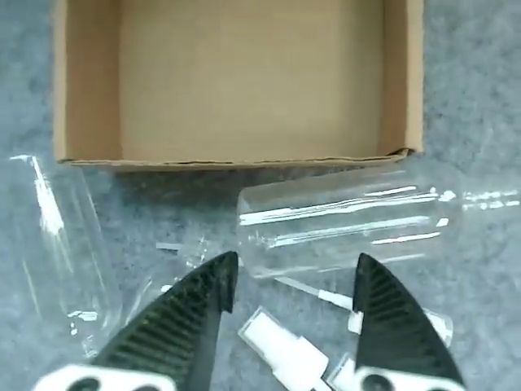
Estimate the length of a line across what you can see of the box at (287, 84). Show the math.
Actual size ≈ 15.7 cm
Opposite edges: (54, 84), (422, 84)
Size in the image = 422 − 54 = 368 px
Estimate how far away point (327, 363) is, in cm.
18.3
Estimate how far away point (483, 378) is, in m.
0.169
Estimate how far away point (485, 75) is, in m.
0.174
